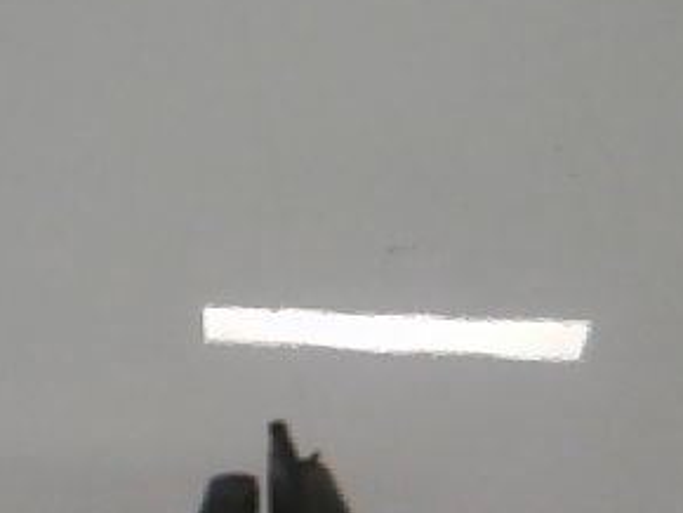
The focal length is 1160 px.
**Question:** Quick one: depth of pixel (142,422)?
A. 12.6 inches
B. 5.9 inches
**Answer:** A

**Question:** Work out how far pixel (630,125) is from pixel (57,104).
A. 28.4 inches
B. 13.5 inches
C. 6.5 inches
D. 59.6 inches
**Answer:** C

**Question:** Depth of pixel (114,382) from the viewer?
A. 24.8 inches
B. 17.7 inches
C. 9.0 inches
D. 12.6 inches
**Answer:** D

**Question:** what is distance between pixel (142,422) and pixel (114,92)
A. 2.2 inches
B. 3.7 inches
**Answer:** B

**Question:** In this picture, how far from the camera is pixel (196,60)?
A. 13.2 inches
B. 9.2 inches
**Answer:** A

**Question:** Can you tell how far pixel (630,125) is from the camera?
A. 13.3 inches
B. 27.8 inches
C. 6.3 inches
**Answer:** A

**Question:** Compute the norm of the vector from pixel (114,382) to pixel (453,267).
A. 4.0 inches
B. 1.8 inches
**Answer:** A

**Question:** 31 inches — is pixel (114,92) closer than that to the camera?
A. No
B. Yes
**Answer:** B

